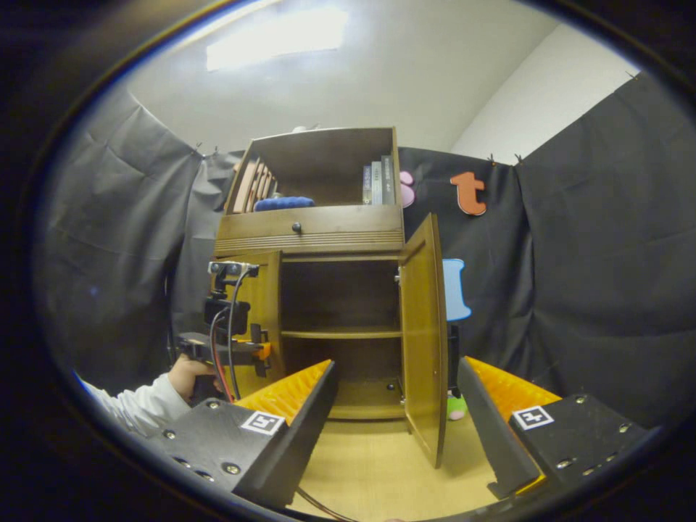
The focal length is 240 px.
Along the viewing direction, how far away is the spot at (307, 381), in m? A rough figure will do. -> 0.12
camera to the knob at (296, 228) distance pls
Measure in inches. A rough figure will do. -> 25
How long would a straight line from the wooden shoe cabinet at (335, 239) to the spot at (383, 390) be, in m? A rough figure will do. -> 0.62
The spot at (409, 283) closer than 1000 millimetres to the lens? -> yes
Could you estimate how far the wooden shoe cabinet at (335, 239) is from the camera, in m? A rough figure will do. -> 0.63
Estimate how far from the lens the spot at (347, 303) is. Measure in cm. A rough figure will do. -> 95
